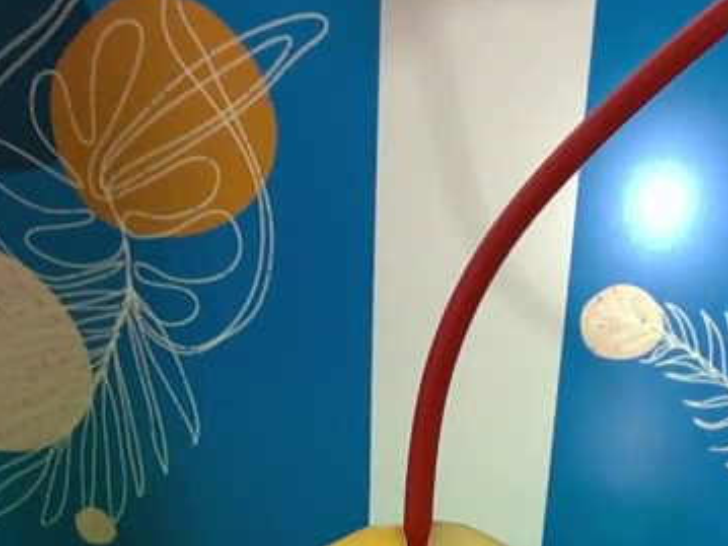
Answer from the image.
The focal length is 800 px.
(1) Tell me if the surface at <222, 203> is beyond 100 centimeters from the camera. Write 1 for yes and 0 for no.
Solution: 0
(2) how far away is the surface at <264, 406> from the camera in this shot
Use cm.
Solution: About 57.0 centimeters
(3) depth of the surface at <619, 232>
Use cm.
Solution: About 46.8 centimeters
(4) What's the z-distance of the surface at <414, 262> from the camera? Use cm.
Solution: About 50.9 centimeters
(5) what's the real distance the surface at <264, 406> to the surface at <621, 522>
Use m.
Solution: About 0.257 meters
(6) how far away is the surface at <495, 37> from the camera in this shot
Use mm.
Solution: About 458 millimeters
